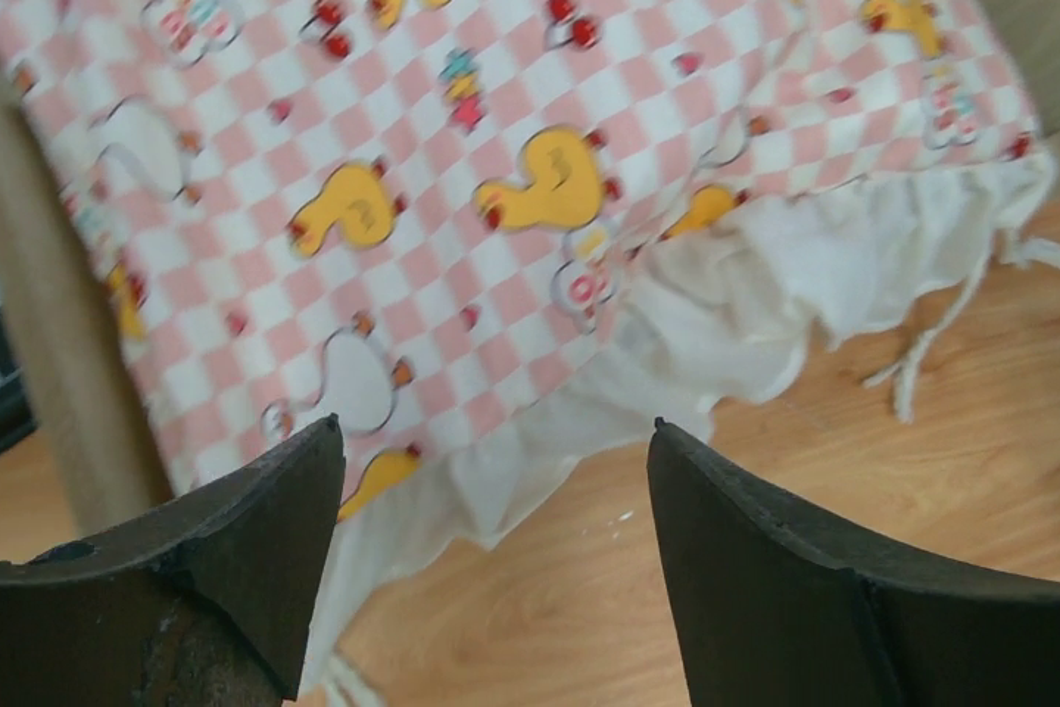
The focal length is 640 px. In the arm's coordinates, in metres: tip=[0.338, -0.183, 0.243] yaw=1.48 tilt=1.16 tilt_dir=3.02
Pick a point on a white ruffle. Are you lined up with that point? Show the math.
White ruffle: pixel (826, 258)
Where the gripper would land if lowered straight down: (474, 477)
Error right in the picture ≈ 0.129 m
Error up in the picture ≈ 0.079 m
Picture right, in the arm's axes = (cos(yaw), sin(yaw)) = (cos(1.48), sin(1.48)) = (0.091, 0.996)
Picture up, in the arm's axes = (-sin(yaw), cos(yaw)) = (-0.996, 0.091)
Move = error right · picture right + error up · picture up = 0.129 · (0.091, 0.996) + 0.079 · (-0.996, 0.091) = (-0.067, 0.136) m
New position = tip + move = (0.338, -0.183) + (-0.067, 0.136) = (0.271, -0.047) m
Distance to move = √((-0.067)² + 0.136²) = 0.152 m
Lined up (within 0.02 m)? 0.152 ≥ 0.02, so no
